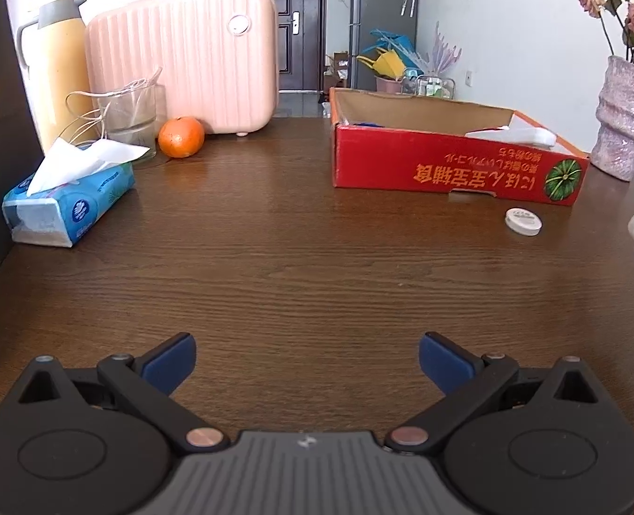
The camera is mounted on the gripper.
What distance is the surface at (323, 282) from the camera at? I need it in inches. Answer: 10
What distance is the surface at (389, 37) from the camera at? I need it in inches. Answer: 88
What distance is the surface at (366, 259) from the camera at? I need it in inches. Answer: 11
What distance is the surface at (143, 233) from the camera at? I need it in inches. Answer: 12
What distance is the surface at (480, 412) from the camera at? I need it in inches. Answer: 3
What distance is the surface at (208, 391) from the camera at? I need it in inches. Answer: 7
